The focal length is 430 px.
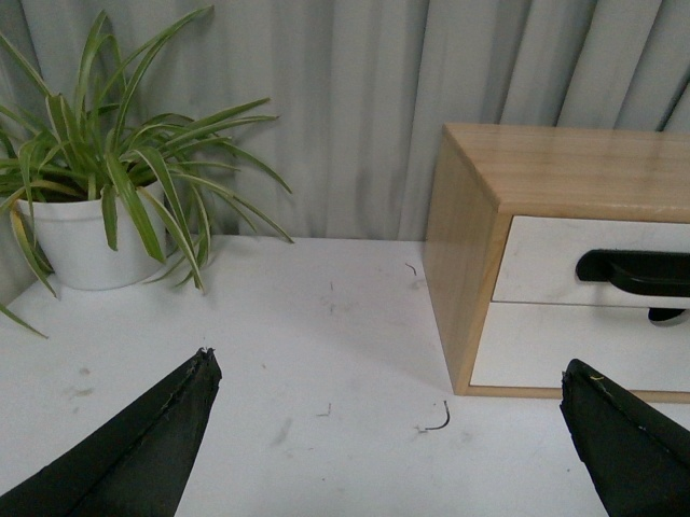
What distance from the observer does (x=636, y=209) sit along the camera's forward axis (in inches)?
12.73

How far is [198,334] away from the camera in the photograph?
0.505 m

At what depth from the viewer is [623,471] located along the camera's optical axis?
80 mm

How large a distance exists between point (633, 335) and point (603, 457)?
0.366m

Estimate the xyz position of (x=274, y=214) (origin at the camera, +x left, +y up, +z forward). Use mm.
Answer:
(114, 81, 695)

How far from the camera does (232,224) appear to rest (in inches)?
27.95

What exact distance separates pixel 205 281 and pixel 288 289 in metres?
0.117

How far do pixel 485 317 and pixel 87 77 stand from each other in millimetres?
556

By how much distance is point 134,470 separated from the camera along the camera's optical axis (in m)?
0.070

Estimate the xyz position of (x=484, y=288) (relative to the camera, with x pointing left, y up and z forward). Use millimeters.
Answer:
(-118, -20, 363)

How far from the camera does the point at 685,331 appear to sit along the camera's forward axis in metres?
0.381

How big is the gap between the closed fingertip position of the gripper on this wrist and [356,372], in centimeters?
37.4

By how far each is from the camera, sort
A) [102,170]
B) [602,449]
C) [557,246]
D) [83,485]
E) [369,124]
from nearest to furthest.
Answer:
[83,485] < [602,449] < [557,246] < [102,170] < [369,124]

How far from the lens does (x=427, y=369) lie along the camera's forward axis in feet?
1.541

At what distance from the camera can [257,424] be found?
1.314 ft

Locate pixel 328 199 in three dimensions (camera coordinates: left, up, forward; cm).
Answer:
(2.7, 10.3, 68.2)

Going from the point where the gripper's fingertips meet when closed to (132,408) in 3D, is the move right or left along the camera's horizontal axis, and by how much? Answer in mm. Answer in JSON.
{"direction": "left", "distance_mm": 47}

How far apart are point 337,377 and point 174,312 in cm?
22.9

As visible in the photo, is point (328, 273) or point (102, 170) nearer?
point (102, 170)

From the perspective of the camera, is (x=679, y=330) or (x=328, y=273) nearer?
(x=679, y=330)

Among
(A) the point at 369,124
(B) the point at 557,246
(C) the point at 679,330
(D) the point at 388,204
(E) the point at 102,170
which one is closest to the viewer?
(B) the point at 557,246

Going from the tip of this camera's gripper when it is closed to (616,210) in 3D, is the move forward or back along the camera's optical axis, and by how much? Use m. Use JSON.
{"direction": "forward", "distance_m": 0.222}

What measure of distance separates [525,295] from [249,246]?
0.450 metres

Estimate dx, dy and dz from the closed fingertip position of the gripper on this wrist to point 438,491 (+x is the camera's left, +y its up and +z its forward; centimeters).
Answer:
(-6.8, -16.5, 24.9)

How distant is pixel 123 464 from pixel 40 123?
1.975 feet

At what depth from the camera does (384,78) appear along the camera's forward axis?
573 millimetres

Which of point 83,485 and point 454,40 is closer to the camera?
point 83,485
